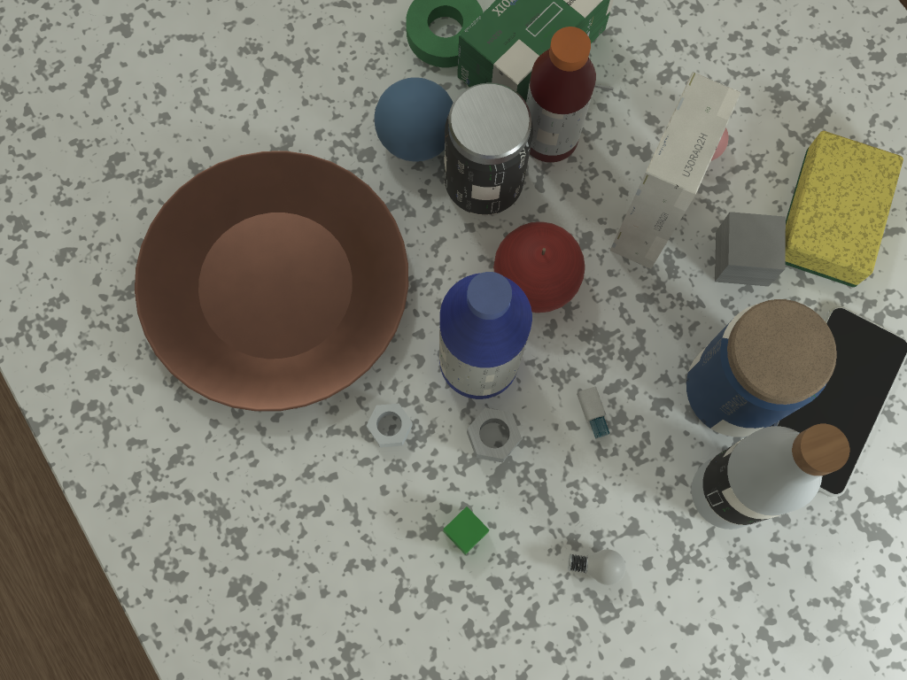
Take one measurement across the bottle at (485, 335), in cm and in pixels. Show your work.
Actual size ≈ 6.3 cm
Edges: (439, 335), (528, 335)
Apparent size = 528 - 439 = 89 px
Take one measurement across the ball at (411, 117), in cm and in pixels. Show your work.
Actual size ≈ 6.8 cm
Edges: (404, 159), (419, 78)
Apparent size = √((419 - 404)² + (159 - 78)²) = 82 px
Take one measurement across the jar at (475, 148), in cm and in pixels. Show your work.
Actual size ≈ 6.6 cm
Edges: (444, 148), (529, 150)
Apparent size = √((529 - 444)² + (150 - 148)²) = 85 px
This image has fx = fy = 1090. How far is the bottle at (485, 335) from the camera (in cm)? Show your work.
Distance from the camera = focal length × actual size / apparent size = 1090 × 6.3 / 89 = 77.2 cm
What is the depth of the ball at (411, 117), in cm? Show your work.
Distance from the camera = focal length × actual size / apparent size = 1090 × 6.8 / 82 = 90.4 cm
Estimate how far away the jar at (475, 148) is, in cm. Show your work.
Distance from the camera = focal length × actual size / apparent size = 1090 × 6.6 / 85 = 84.6 cm
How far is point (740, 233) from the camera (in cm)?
89.9
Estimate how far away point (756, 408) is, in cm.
79.4
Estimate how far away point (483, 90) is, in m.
0.85
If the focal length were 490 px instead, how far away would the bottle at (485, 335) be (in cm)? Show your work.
Distance from the camera = focal length × actual size / apparent size = 490 × 6.3 / 89 = 34.7 cm
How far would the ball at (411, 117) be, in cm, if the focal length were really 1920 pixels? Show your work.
Distance from the camera = focal length × actual size / apparent size = 1920 × 6.8 / 82 = 159.2 cm
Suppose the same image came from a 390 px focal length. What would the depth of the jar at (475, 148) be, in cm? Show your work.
Distance from the camera = focal length × actual size / apparent size = 390 × 6.6 / 85 = 30.3 cm
